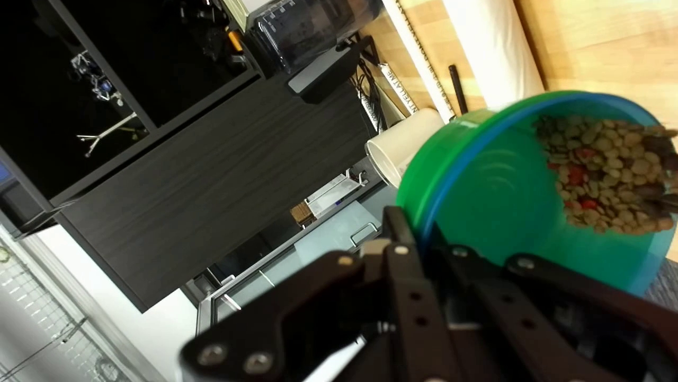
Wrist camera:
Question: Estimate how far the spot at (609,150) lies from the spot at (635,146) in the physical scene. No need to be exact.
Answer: 1 cm

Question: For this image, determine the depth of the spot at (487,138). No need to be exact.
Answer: 14 cm

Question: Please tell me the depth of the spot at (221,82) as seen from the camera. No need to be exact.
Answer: 118 cm

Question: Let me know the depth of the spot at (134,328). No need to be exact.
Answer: 363 cm

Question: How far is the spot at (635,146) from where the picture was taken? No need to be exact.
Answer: 16 cm

